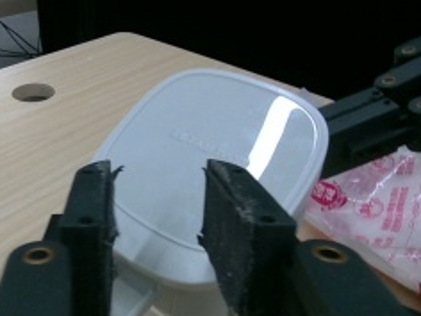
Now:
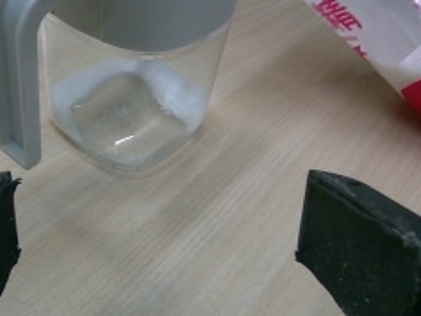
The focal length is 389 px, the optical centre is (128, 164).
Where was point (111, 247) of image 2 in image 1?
out of view
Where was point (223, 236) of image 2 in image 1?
out of view
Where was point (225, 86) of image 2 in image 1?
hidden
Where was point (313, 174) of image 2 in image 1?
on the gripper
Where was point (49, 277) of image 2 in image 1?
out of view
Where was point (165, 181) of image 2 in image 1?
out of view
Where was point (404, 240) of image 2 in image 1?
on the gripper
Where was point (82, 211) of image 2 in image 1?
out of view
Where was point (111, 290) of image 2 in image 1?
out of view
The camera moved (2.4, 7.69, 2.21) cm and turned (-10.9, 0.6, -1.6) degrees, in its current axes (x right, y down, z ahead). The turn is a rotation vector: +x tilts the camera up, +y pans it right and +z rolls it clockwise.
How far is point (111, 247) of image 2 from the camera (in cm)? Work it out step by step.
Same point in image 1: out of view, so can't triangulate
Depth by eye ≈ 16.3 cm
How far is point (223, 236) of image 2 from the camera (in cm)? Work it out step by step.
Same point in image 1: out of view, so can't triangulate
Depth by eye ≈ 17.1 cm
